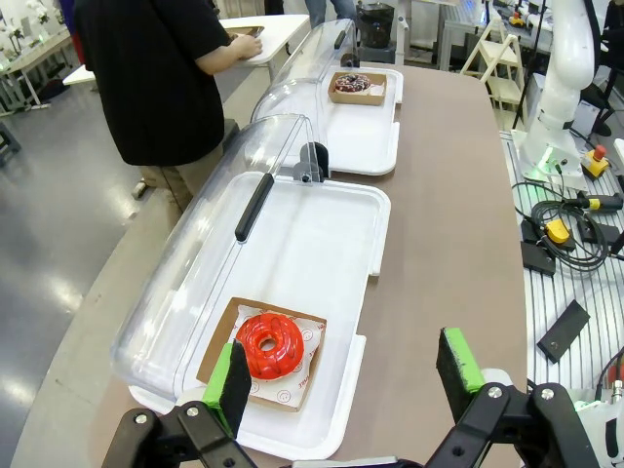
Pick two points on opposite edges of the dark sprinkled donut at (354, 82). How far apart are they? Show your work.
True size ≈ 8.7 cm
Opposite edges: (335, 82), (370, 82)
Size in the image = 370 − 335 = 35 px
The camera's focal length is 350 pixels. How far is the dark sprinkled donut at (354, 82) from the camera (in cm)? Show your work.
Distance = focal length × true size ÷ size in the image = 350 × 8.7 ÷ 35 = 87.0 cm
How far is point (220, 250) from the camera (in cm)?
36.0
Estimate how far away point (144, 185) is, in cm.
204.6
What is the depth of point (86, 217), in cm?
194.2
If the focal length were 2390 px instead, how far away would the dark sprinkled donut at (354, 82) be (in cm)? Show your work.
Distance = focal length × true size ÷ size in the image = 2390 × 8.7 ÷ 35 = 594.1 cm
